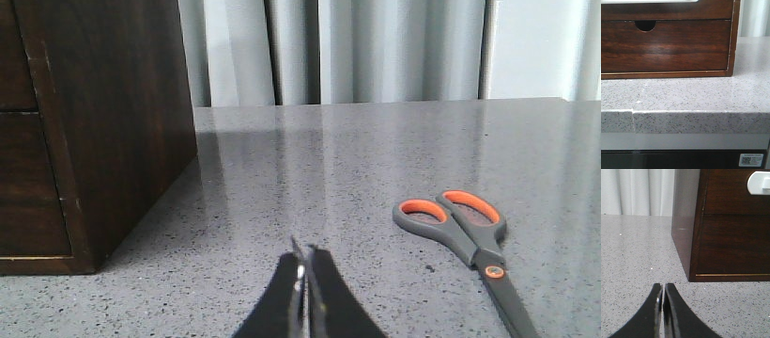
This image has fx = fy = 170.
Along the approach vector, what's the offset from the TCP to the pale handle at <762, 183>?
~148 millimeters
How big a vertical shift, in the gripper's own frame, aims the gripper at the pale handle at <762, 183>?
68 millimeters up
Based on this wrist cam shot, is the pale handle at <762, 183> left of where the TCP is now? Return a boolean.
false
